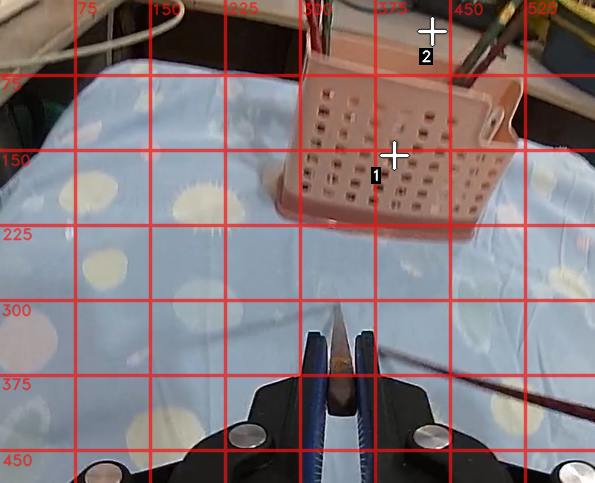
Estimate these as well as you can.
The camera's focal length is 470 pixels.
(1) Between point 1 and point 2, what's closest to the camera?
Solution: point 1
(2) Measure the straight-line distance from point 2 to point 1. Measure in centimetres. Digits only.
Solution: 55.2
